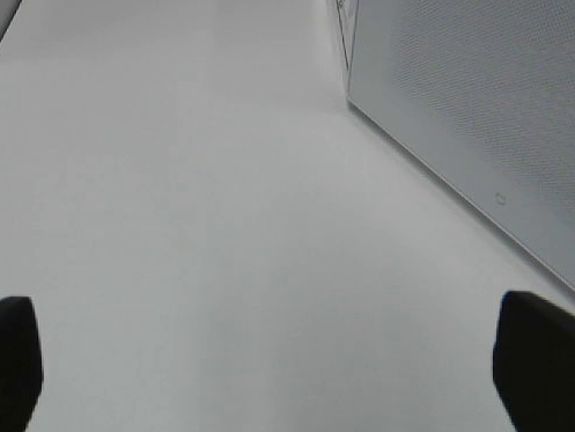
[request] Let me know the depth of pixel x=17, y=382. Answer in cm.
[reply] Pixel x=17, y=382 sits about 11.0 cm away.
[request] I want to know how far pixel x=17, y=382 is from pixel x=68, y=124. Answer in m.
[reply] About 0.435 m.
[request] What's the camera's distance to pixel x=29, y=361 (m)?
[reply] It's roughly 0.115 m from the lens.
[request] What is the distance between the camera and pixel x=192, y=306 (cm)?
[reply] That's 38.9 cm.
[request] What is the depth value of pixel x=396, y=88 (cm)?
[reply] The depth is 44.9 cm.
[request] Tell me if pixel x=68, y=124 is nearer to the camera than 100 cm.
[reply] yes
